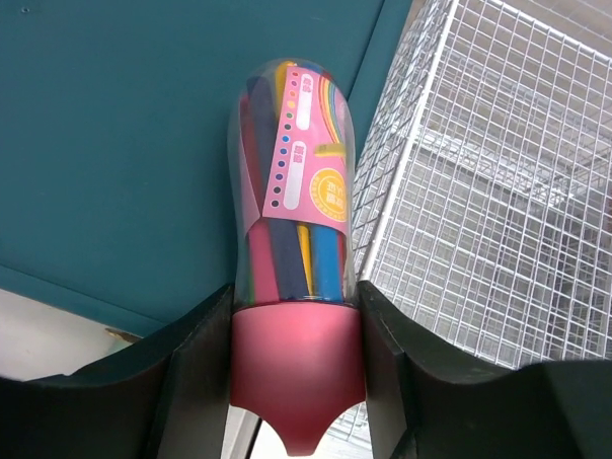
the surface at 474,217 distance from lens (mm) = 456
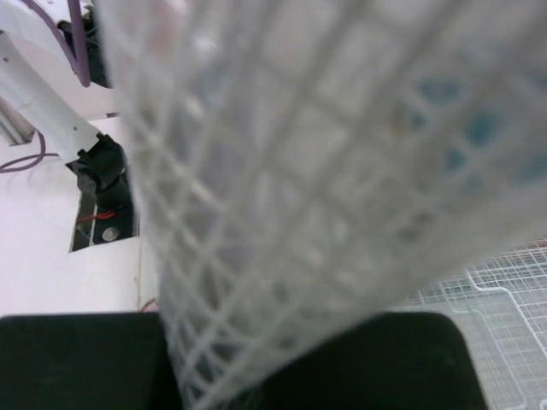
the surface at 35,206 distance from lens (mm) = 679
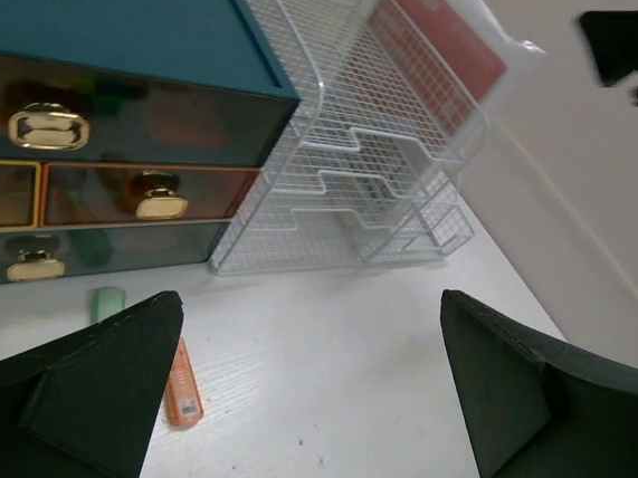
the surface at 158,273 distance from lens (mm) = 451
